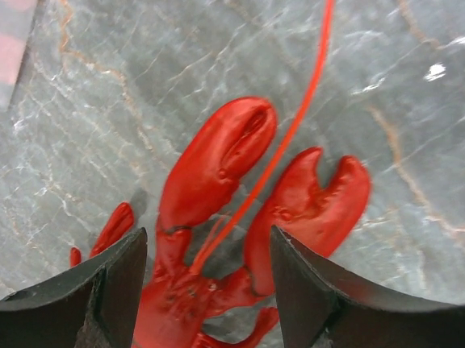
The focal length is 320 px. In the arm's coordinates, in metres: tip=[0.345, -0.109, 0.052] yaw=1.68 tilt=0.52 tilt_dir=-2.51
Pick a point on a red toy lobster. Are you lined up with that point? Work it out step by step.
Red toy lobster: pixel (215, 185)
Going straight down, the gripper lands at: (218, 213)
Gap right in the image ≈ -0.001 m
Gap up in the image ≈ 0.016 m
Image right, in the arm's axes = (cos(yaw), sin(yaw)) = (cos(1.68), sin(1.68)) = (-0.109, 0.994)
Image up, in the arm's axes = (-sin(yaw), cos(yaw)) = (-0.994, -0.109)
Move = gap right · image right + gap up · image up = -0.001 · (-0.109, 0.994) + 0.016 · (-0.994, -0.109) = (-0.016, -0.003) m
New position = tip + move = (0.345, -0.109) + (-0.016, -0.003) = (0.329, -0.112) m
Distance to move = √((-0.016)² + (-0.003)²) = 0.016 m
Lined up (within 0.02 m)? 0.016 < 0.02, so yes
